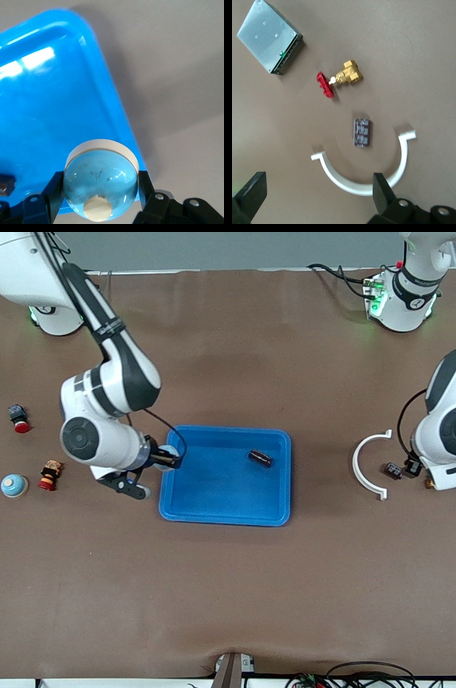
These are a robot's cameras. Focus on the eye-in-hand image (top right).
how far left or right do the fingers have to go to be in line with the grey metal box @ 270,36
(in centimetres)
Around 11.1 cm to the left.

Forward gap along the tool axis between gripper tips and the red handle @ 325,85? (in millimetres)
Close to 159 mm.

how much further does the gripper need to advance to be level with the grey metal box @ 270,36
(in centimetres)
About 21.3 cm.

